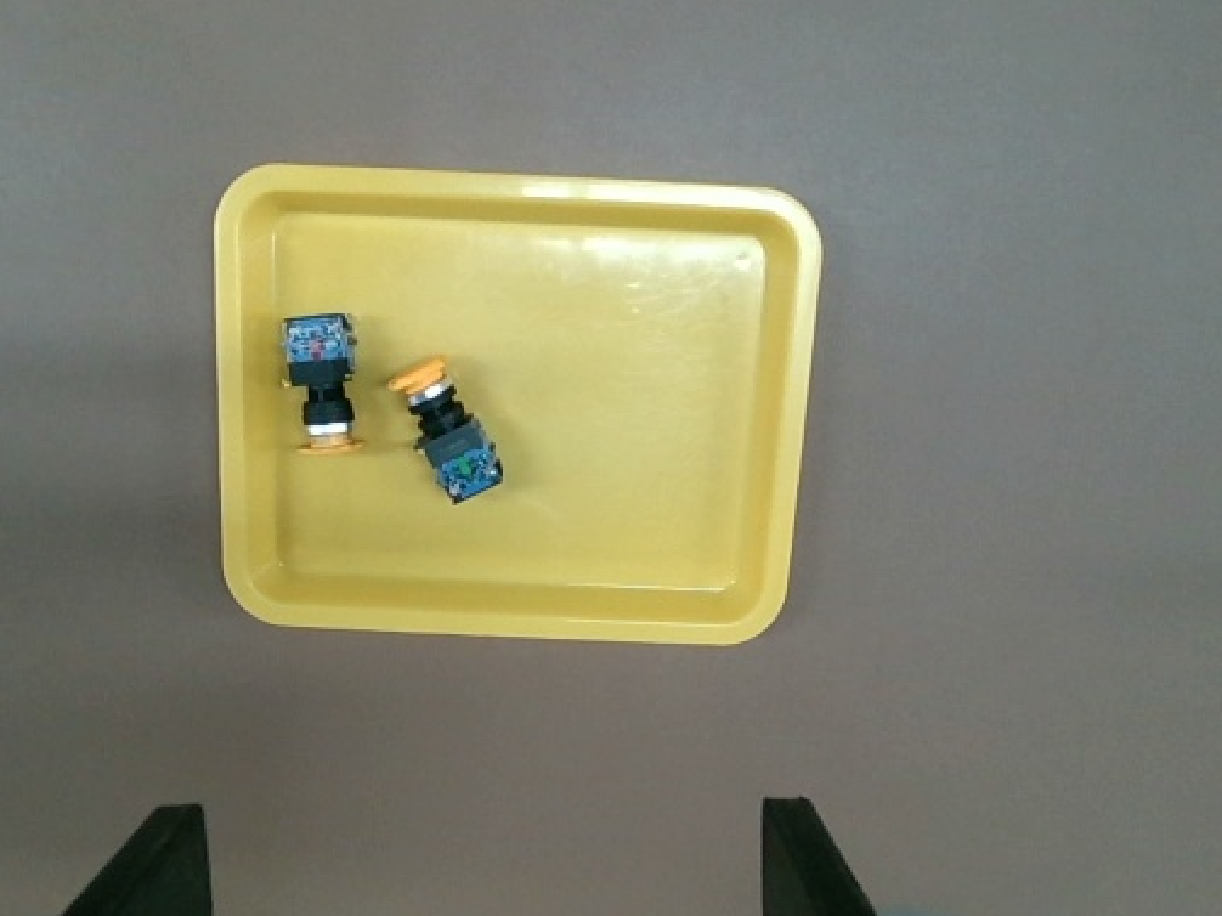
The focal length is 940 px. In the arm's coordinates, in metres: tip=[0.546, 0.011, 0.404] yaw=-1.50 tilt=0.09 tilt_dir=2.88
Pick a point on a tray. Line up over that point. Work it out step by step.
Tray: at (620, 324)
Spot straight below the gripper: (542, 436)
Gap right in the image ≈ 0.046 m
Gap up in the image ≈ 0.066 m
Image right, in the arm's axes = (cos(yaw), sin(yaw)) = (cos(-1.50), sin(-1.50)) = (0.071, -0.997)
Image up, in the arm's axes = (-sin(yaw), cos(yaw)) = (0.997, 0.071)
Move = gap right × image right + gap up × image up = 0.046 × (0.071, -0.997) + 0.066 × (0.997, 0.071) = (0.069, -0.041) m
Target = tip + move = (0.546, 0.011) + (0.069, -0.041) = (0.615, -0.030) m
Length of the move = √(0.069² + (-0.041)²) = 0.080 m
Lined up to begin with (within 0.02 m)? 0.080 ≥ 0.02, so no
